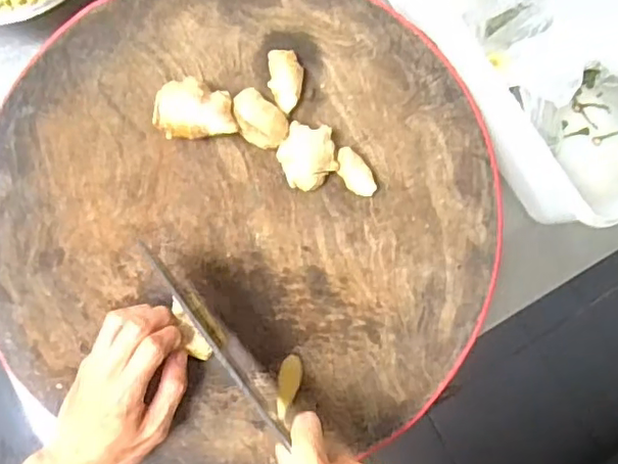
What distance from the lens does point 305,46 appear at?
511mm

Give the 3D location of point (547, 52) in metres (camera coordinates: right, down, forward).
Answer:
(0.203, -0.153, 0.517)

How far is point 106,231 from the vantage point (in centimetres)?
48.6

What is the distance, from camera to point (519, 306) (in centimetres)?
59.8

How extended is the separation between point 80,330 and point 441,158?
1.069 feet

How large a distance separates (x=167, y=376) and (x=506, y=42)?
1.362 feet

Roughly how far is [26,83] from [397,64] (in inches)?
12.11

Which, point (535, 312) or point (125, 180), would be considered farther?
point (535, 312)

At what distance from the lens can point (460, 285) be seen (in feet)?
1.64

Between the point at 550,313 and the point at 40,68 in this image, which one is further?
the point at 550,313

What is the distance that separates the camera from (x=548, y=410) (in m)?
1.37

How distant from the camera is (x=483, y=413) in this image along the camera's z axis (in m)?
1.33

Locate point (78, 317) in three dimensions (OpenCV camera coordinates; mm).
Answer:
(-183, 68, 477)

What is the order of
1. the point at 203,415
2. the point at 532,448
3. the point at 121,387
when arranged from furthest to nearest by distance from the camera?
the point at 532,448 > the point at 203,415 > the point at 121,387

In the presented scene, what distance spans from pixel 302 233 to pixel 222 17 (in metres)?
0.19

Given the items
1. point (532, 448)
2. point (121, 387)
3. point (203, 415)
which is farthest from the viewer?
point (532, 448)

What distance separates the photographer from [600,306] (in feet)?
4.57

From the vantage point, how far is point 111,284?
19.06 inches

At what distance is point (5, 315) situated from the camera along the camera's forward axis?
18.59 inches

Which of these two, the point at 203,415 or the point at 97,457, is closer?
the point at 97,457

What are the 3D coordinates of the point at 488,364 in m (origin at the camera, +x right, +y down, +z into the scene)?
(0.399, 0.293, 1.345)

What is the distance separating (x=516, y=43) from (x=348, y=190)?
210 millimetres

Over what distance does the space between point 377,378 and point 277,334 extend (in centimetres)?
8.8
